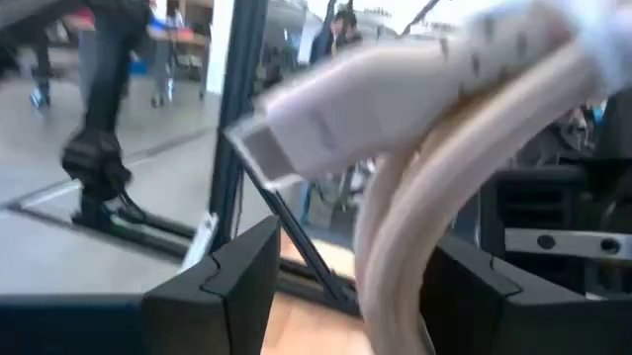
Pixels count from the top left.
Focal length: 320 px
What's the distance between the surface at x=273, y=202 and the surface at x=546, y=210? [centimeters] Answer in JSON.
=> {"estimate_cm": 38.9}
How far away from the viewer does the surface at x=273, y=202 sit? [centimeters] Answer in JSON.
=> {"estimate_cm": 49.3}
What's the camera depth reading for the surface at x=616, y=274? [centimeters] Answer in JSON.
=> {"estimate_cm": 13.3}
